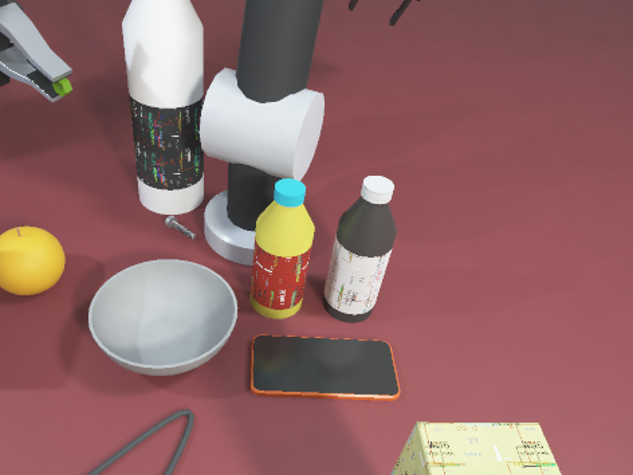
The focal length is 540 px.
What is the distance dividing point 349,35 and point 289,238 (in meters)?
0.940

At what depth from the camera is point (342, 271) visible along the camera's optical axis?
568 millimetres

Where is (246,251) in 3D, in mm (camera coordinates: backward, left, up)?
(-640, 85, -17)

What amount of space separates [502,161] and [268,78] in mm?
542

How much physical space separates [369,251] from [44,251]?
1.103ft

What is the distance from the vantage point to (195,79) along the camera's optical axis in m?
0.617

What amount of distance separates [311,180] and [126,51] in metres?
0.329

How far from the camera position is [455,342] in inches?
24.01

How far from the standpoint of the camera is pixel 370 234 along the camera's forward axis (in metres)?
0.533

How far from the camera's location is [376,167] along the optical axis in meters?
0.877

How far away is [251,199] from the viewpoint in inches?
24.62

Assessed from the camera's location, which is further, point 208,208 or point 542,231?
point 542,231

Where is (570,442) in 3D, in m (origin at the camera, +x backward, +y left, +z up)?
(-0.532, -0.249, -0.201)

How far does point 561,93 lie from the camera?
1215mm

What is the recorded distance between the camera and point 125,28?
1.888 ft

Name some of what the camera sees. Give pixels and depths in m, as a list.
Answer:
- bowl (162, 317): 0.572 m
- phone (323, 368): 0.546 m
- bottle (165, 86): 0.599 m
